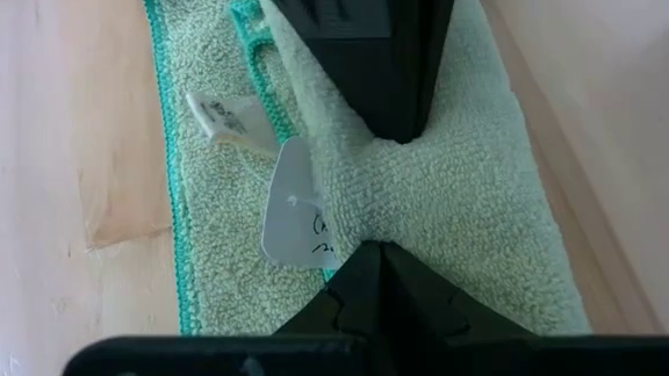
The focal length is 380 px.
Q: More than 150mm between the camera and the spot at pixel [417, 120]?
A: No
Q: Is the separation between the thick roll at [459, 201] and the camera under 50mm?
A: No
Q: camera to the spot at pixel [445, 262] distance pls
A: Approx. 97mm
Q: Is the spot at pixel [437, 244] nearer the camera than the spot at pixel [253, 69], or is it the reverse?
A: The spot at pixel [437, 244]
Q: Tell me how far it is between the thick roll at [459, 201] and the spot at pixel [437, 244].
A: Approx. 13mm
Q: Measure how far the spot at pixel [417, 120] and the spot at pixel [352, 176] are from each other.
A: Approx. 24mm
